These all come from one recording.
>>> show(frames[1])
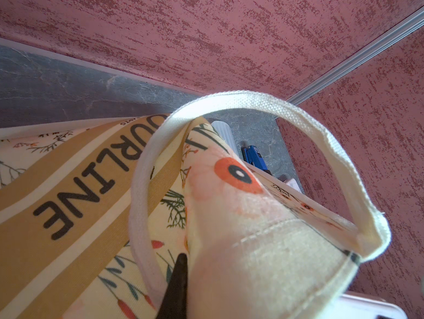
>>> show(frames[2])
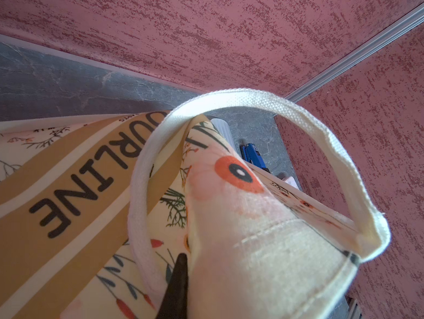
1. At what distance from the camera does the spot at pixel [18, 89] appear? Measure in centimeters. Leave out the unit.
24.0
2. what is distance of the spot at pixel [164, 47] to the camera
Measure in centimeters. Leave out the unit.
39.2
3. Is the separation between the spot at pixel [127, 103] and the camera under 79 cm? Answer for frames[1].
Yes
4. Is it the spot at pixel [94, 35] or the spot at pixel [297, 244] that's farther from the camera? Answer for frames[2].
spot at pixel [94, 35]
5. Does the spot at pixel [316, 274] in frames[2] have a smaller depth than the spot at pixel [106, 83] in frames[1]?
Yes
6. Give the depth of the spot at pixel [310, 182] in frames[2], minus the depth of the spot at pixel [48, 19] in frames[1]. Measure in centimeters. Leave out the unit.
52.5
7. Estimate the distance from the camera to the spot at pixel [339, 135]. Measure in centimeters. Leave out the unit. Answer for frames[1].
73.5
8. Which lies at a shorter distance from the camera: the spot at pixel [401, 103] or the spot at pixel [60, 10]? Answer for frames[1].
spot at pixel [60, 10]
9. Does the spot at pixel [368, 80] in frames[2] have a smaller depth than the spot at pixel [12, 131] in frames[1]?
No
